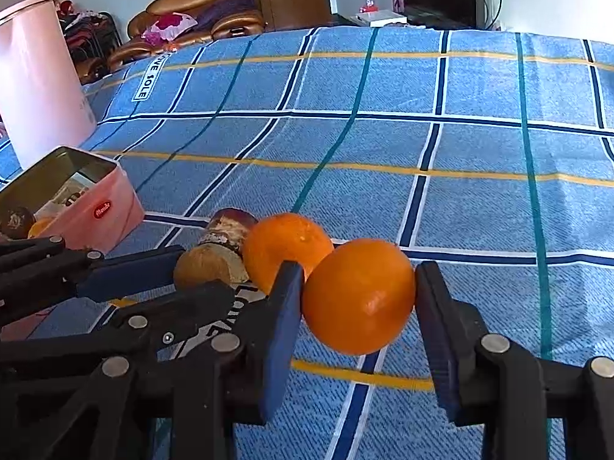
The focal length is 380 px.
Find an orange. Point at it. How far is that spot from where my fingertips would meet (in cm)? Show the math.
Where the fingertips would meet: pixel (359, 278), depth ~ 12.9 cm
Orange: pixel (360, 295), depth ~ 10.4 cm
Forward = object depth - fingertip depth = 10.4 - 12.9 = -2.5 cm
Right of the fingertips ~ 0.0 cm
Down from the fingertips ~ -0.2 cm
Total distance = sqrt(forward**2 + right**2 + down**2) = sqrt((-2.5)**2 + 0.0**2 + (-0.2)**2) = 2.5 cm
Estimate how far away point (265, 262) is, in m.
0.171
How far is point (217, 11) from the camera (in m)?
3.127
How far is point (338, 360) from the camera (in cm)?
15.4
